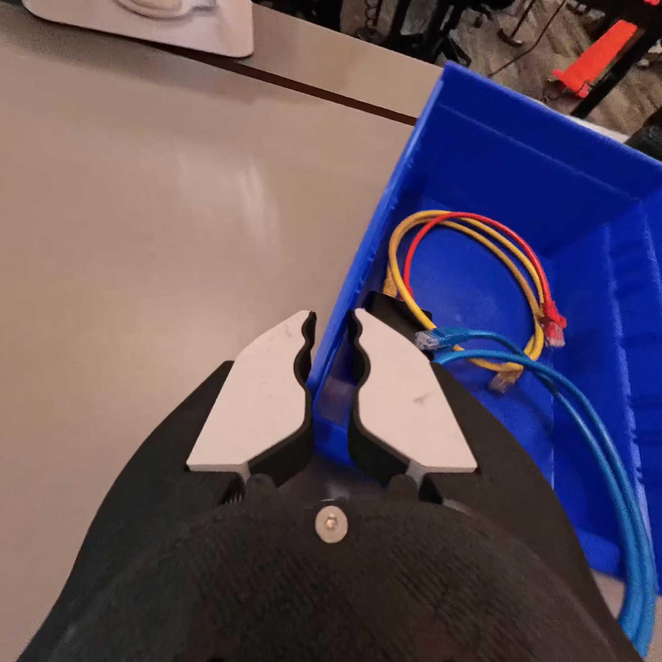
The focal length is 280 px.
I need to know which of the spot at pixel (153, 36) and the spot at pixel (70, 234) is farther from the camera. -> My answer is the spot at pixel (153, 36).
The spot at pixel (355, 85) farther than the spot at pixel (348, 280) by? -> Depth difference is 226 mm.
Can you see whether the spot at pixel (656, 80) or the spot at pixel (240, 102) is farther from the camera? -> Looks like the spot at pixel (656, 80).
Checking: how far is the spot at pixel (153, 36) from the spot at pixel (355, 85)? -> It comes to 235 mm.
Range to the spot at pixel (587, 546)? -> Estimated at 147 mm.
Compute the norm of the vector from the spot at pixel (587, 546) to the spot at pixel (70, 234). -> Just about 380 mm.
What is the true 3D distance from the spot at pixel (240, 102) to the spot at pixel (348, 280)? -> It's about 297 mm.
